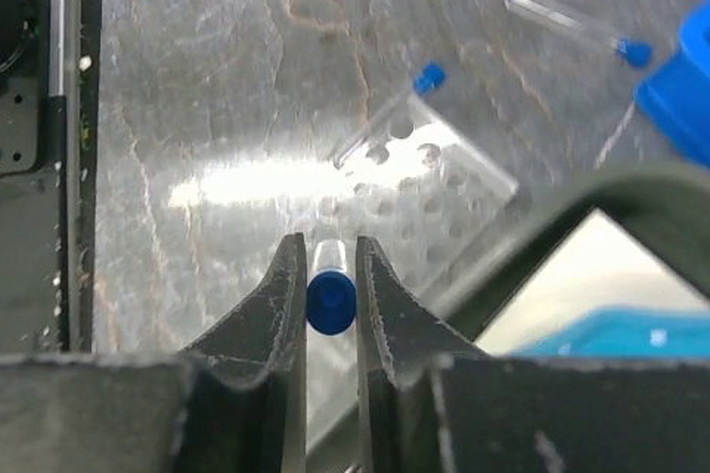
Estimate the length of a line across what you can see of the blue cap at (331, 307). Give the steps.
True span ≈ 1.5 cm
Edge pixels: (331, 271), (331, 334)
Span in pixels = 334 - 271 = 63 px
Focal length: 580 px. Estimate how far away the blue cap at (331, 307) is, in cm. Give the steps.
Depth = focal length · true span / span in pixels = 580 · 1.5 / 63 = 13.8 cm
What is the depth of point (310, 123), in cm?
35.7
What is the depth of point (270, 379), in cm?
6.2
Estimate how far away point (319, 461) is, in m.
0.286
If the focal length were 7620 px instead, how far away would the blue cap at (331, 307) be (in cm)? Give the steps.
Depth = focal length · true span / span in pixels = 7620 · 1.5 / 63 = 181.4 cm
